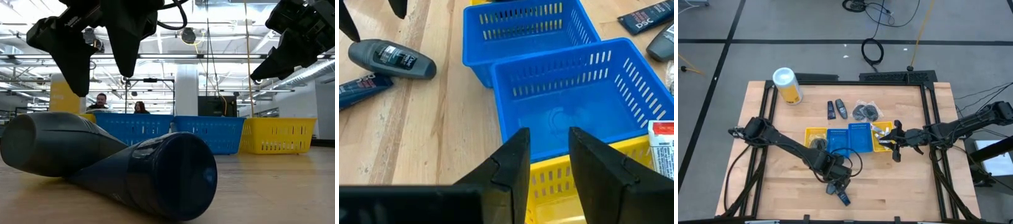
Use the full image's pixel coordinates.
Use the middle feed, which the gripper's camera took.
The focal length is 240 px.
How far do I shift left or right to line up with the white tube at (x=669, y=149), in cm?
right 9.5 cm
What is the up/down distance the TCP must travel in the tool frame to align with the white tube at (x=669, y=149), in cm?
down 4.2 cm
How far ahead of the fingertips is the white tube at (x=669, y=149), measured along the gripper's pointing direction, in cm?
5.2 cm
